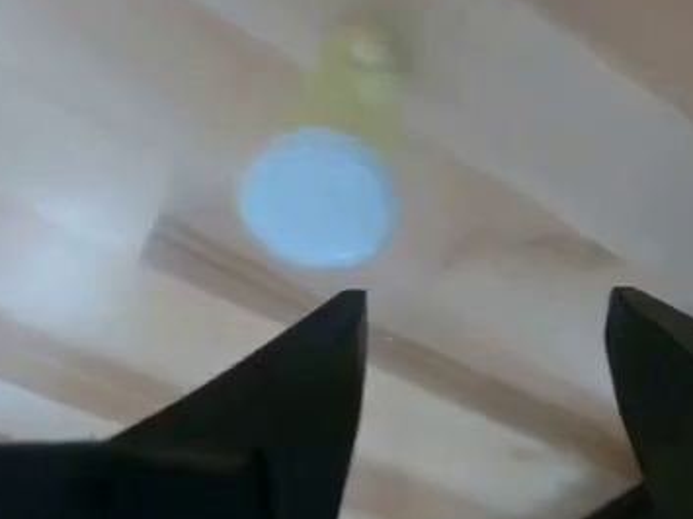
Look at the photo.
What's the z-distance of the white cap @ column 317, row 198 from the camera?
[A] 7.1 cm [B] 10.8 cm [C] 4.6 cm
[B] 10.8 cm
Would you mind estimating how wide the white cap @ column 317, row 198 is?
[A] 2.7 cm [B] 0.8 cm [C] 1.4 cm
[A] 2.7 cm
